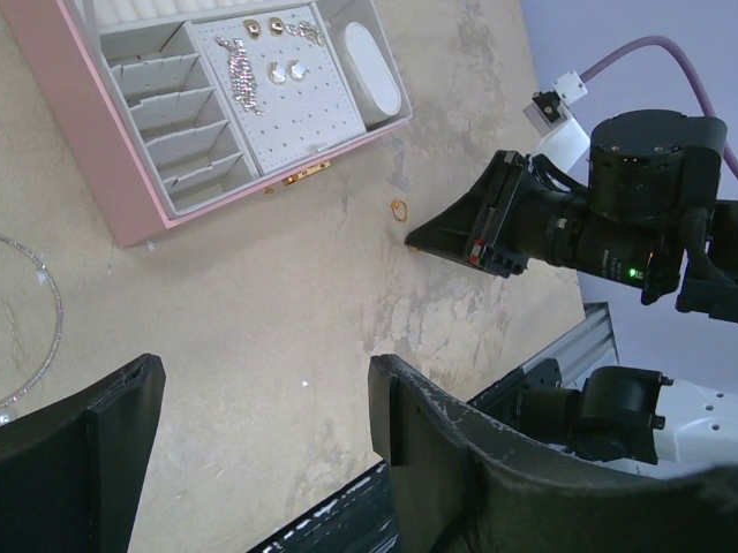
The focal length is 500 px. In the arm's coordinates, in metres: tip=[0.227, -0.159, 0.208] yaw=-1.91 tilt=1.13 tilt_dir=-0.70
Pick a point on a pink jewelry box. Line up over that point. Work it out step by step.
Pink jewelry box: at (61, 37)
Where the gripper would land: (91, 366)
Error right in the image ~ -0.046 m
Error up in the image ~ 0.164 m
Image right, in the arm's axes = (cos(yaw), sin(yaw)) = (cos(-1.91), sin(-1.91)) = (-0.333, -0.943)
Image up, in the arm's axes = (-sin(yaw), cos(yaw)) = (0.943, -0.333)
Move = error right * image right + error up * image up = -0.046 * (-0.333, -0.943) + 0.164 * (0.943, -0.333) = (0.170, -0.011) m
New position = tip + move = (0.227, -0.159) + (0.170, -0.011) = (0.397, -0.170) m
Distance to move = sqrt(0.170**2 + (-0.011)**2) = 0.170 m
Already lined up (within 0.02 m)? 0.170 >= 0.02, so no
